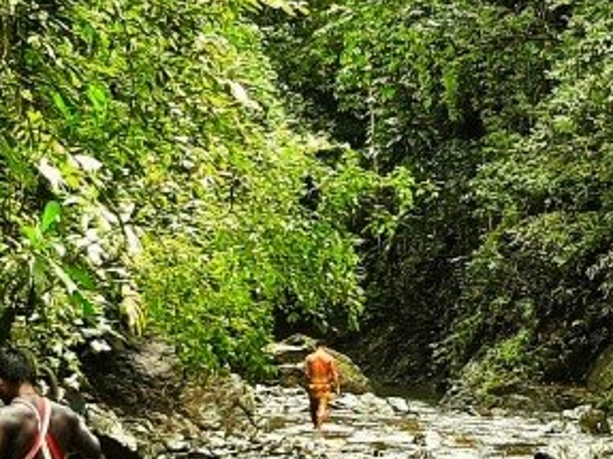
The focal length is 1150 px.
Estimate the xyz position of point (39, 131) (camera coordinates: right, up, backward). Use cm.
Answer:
(-106, 39, -453)

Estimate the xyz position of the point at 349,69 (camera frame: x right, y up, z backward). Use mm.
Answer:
(1037, 3982, -29196)

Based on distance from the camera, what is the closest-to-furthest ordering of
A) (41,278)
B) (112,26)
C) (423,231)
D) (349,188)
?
(41,278), (112,26), (349,188), (423,231)

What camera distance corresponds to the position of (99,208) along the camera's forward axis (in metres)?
4.63

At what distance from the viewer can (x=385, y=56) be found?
28.2 m

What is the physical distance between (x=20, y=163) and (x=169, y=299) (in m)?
10.3

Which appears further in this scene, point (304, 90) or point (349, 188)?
point (304, 90)

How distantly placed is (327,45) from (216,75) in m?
26.6

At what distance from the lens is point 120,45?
5.89m

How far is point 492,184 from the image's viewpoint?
25040 millimetres

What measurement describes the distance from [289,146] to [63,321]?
804cm

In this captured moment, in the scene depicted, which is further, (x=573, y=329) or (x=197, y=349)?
(x=573, y=329)

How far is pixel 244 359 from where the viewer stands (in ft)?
58.1

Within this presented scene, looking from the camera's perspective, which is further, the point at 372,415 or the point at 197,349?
the point at 372,415

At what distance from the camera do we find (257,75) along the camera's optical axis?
60.3ft

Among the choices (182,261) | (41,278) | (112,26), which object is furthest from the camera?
(182,261)

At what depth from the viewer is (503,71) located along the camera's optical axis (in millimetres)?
27176

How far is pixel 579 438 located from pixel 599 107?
6.58 m

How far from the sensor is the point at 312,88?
118ft

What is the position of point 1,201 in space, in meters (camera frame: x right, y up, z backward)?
(-1.46, 0.14, -5.40)

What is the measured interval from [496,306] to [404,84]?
6.21 metres

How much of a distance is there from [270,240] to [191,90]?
9977 mm

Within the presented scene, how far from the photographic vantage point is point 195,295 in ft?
47.4
